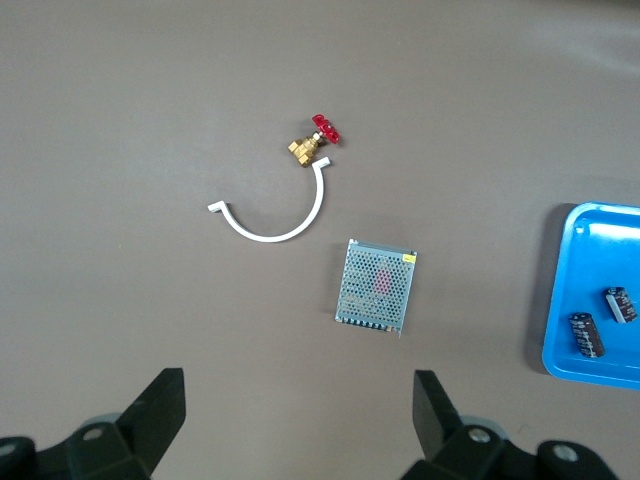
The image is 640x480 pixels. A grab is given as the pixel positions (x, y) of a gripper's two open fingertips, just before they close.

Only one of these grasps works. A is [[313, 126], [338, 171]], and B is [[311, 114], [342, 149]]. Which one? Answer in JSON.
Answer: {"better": "B", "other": "finger_hits_object"}

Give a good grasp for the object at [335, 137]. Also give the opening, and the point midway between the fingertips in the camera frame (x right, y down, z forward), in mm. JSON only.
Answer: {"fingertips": [[297, 124], [354, 139]], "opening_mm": 89, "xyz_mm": [4, -169, 581]}

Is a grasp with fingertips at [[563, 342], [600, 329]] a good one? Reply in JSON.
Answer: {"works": true}

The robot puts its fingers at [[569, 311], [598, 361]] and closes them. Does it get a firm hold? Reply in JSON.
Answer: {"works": true}

